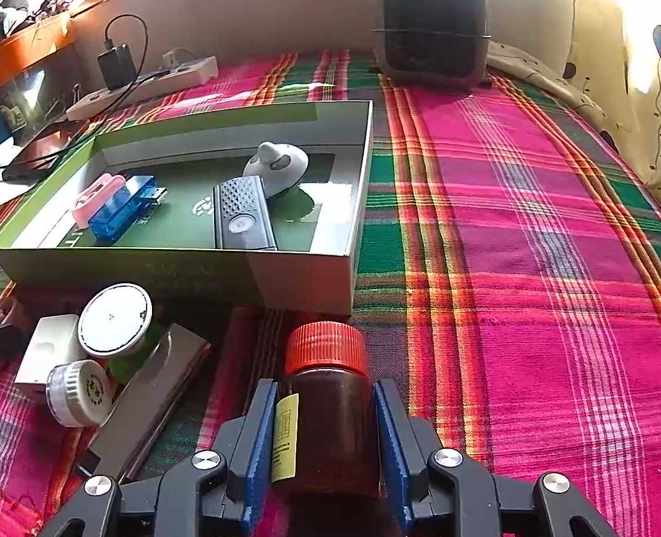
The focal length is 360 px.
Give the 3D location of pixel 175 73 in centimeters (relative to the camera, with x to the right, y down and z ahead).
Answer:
(-21.4, -28.0, 42.6)

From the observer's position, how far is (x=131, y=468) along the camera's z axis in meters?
0.103

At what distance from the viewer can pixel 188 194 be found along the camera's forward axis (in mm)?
226

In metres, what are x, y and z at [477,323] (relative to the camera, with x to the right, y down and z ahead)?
(0.062, 0.022, 0.144)

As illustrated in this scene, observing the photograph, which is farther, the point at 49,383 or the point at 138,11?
the point at 138,11

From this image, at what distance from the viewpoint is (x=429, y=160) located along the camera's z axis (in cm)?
23.5

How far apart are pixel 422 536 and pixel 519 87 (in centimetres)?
47.0

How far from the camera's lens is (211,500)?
65 mm

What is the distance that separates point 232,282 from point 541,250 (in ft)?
0.509

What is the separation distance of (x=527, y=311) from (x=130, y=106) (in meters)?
0.533

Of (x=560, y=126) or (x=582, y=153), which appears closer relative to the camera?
(x=582, y=153)

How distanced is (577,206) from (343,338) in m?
0.188

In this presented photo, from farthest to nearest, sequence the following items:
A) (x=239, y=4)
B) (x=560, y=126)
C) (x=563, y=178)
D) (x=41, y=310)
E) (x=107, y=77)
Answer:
1. (x=239, y=4)
2. (x=107, y=77)
3. (x=560, y=126)
4. (x=563, y=178)
5. (x=41, y=310)

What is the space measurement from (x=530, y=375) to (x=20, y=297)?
0.295 meters

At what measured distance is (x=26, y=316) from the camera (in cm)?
16.7

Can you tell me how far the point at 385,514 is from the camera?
0.096m

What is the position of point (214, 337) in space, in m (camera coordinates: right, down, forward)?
(-0.050, 0.029, 0.149)

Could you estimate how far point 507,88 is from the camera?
35.9cm

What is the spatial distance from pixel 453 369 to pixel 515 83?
41.6cm

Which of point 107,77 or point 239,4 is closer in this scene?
point 107,77

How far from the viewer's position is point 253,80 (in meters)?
0.409

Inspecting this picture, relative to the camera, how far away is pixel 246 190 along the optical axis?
0.588ft

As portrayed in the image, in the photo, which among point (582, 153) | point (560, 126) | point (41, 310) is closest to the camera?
point (41, 310)
